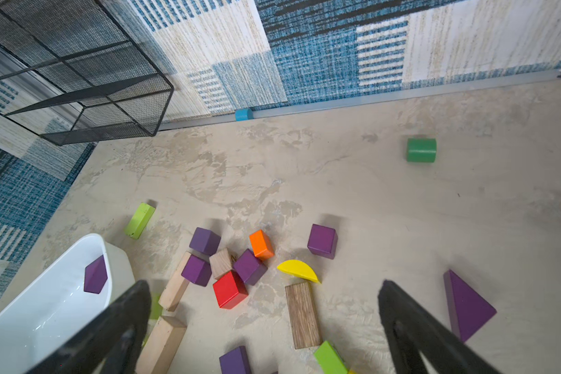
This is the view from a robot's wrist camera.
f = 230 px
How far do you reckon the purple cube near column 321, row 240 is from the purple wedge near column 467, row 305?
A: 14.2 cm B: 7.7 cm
A
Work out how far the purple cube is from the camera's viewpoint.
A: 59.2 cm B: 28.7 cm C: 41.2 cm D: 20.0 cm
B
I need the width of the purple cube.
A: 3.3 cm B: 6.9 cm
A
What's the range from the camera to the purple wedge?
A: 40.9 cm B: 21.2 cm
B
